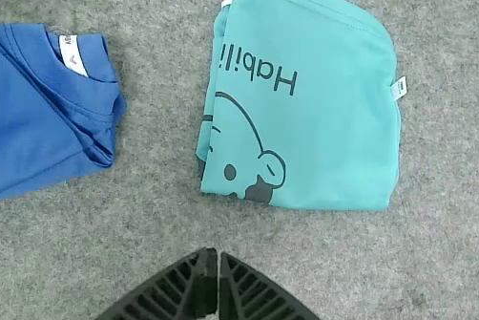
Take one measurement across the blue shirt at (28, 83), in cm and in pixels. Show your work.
True span ≈ 10.3 cm
Edge pixels: (28, 24), (28, 191)
Span in pixels = 191 − 24 = 167 px
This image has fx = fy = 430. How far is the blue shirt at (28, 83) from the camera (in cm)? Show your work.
Distance = focal length × true span / span in pixels = 430 × 10.3 / 167 = 26.5 cm
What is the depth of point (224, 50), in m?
0.30
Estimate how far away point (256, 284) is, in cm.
11.5
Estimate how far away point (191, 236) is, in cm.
30.6
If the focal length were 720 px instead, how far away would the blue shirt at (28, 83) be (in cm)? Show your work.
Distance = focal length × true span / span in pixels = 720 × 10.3 / 167 = 44.4 cm
